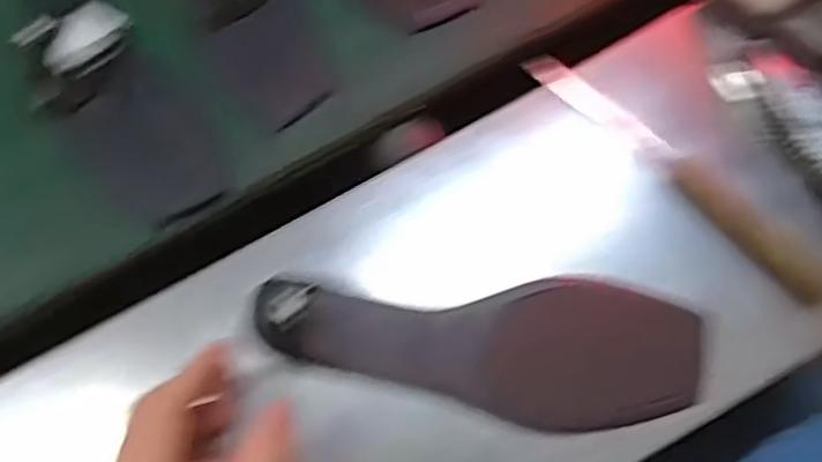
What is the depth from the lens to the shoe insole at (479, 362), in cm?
39.3
